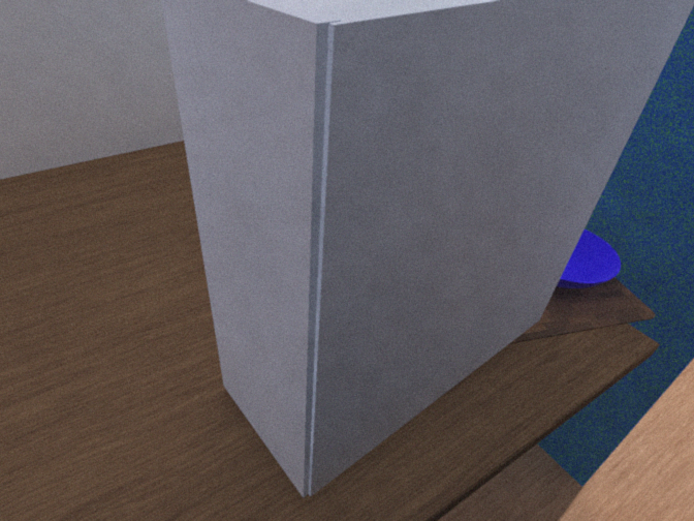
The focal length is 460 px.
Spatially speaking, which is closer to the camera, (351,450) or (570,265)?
(351,450)

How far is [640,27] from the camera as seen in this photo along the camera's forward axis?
0.378m

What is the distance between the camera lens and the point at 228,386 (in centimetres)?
52.5

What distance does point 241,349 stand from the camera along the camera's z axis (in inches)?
17.02

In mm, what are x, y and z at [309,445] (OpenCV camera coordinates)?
(-34, 160, 395)

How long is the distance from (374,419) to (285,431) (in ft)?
0.300

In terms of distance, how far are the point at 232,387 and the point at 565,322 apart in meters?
0.475

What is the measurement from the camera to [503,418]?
0.548 m

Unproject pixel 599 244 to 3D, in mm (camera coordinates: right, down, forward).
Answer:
(406, -26, 770)

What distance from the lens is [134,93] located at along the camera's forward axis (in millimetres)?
939

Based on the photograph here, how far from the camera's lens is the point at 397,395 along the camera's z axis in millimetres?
461

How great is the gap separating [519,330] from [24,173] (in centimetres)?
97.3

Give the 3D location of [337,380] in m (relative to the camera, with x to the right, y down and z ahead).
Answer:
(-0.009, 0.094, 0.357)

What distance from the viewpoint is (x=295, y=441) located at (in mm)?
405

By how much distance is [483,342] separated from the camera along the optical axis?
1.829ft

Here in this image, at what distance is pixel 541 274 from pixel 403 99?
1.297 ft

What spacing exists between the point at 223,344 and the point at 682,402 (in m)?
1.673

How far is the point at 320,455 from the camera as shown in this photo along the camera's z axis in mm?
415

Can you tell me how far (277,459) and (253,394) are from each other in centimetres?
8.0
